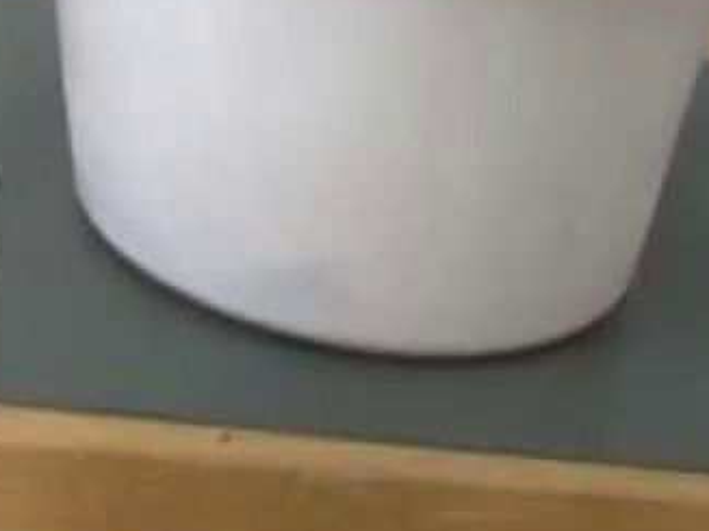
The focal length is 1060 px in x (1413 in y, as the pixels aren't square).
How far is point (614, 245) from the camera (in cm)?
32.4
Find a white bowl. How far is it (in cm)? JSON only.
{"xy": [382, 63], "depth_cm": 27.0}
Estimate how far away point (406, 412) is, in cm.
29.5
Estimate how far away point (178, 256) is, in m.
0.305
